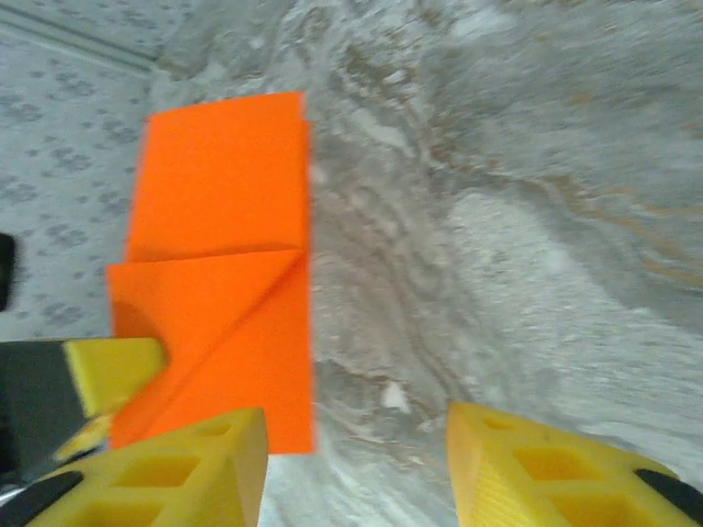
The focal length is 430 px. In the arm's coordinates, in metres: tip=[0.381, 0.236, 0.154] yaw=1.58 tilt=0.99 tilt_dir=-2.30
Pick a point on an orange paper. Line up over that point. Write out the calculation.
Orange paper: at (213, 280)
Going straight down, the gripper lands at: (594, 375)
Offset right in the picture ≈ -0.127 m
Offset up in the picture ≈ 0.047 m
Picture right, in the arm's axes = (cos(yaw), sin(yaw)) = (cos(1.58), sin(1.58)) = (-0.009, 1.000)
Picture up, in the arm's axes = (-sin(yaw), cos(yaw)) = (-1.000, -0.009)
Move = offset right × picture right + offset up × picture up = -0.127 × (-0.009, 1.000) + 0.047 × (-1.000, -0.009) = (-0.046, -0.127) m
Goal = tip + move = (0.381, 0.236) + (-0.046, -0.127) = (0.335, 0.109) m
Distance to move = √((-0.046)² + (-0.127)²) = 0.135 m
Lined up to begin with (within 0.02 m)? 0.135 ≥ 0.02, so no
